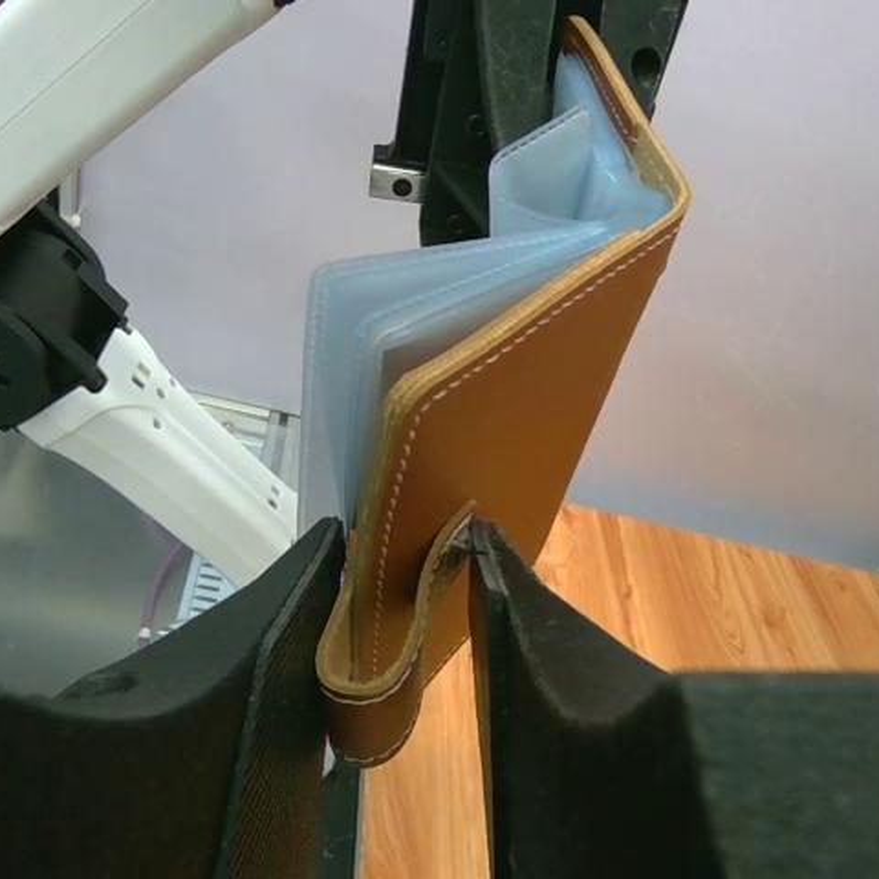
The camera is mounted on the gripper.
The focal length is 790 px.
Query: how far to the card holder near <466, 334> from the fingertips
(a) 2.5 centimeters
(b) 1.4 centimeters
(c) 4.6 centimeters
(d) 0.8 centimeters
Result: c
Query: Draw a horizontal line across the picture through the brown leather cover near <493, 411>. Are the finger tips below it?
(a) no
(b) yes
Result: b
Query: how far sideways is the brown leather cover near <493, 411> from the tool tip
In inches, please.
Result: 0.6 inches to the right
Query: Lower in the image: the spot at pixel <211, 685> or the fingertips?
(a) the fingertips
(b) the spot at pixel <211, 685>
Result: b
